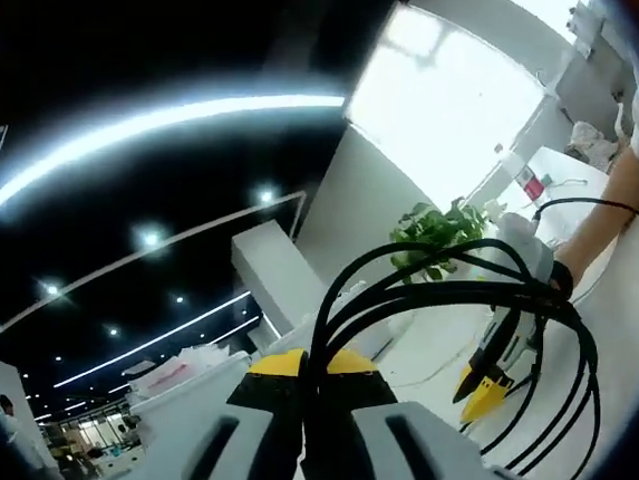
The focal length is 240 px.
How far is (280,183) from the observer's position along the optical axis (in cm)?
328.7

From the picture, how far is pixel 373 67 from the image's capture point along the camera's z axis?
2.23m

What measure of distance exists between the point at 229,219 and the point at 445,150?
2.79 metres

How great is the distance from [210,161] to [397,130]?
214.9 centimetres

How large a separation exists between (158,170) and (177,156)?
246mm

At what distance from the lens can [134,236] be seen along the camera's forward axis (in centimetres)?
221.9

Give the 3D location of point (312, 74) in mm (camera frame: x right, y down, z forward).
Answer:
(-63, -1819, 2131)

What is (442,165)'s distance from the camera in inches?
86.06

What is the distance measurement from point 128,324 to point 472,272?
16.541 feet

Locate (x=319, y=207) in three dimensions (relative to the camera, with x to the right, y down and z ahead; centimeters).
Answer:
(0.1, -56.3, 401.7)

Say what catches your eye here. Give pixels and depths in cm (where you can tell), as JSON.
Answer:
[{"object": "table", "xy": [630, 320]}, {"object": "bright window", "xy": [456, 96]}, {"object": "green plant", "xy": [439, 230], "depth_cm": 77.2}, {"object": "black cable", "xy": [473, 294]}]

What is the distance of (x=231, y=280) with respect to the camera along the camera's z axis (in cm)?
445.5

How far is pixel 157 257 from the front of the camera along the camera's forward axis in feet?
9.04

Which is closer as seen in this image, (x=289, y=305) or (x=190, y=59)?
(x=190, y=59)

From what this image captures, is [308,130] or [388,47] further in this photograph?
[308,130]

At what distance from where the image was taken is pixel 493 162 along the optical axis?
1.73 m

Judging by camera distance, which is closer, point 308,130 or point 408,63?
point 408,63

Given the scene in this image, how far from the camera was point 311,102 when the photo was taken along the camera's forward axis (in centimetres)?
210.7
